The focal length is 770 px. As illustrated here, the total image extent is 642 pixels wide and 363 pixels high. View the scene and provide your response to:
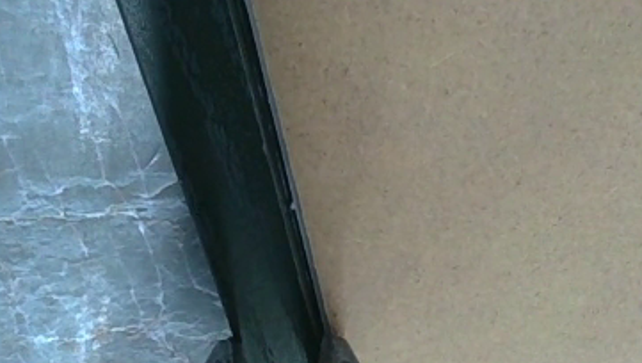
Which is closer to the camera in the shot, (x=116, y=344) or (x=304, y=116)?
(x=304, y=116)

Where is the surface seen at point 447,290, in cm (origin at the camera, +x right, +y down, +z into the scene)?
(2.4, 2.1, 14.9)

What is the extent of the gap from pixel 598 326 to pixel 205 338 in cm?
8.1

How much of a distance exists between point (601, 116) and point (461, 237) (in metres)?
0.032

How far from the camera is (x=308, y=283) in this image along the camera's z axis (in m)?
0.144

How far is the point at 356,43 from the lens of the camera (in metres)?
0.121

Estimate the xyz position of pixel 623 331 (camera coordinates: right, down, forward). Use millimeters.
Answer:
(62, 31, 157)

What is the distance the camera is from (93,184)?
5.36 inches

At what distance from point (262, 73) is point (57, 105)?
0.035m

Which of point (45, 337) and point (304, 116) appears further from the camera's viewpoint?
point (45, 337)

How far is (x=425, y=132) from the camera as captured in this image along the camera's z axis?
13.0cm

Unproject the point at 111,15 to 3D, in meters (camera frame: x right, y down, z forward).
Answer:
(-0.032, -0.025, 0.120)

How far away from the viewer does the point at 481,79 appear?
0.411ft

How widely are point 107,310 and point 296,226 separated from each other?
4.5cm

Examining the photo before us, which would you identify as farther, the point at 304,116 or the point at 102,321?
the point at 102,321

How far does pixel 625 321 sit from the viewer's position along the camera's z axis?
0.511ft

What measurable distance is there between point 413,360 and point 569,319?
0.033m

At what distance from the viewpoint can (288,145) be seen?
130 mm

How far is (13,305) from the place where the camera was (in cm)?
15.0

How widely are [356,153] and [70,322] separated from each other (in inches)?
2.73

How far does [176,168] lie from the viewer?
0.132 metres
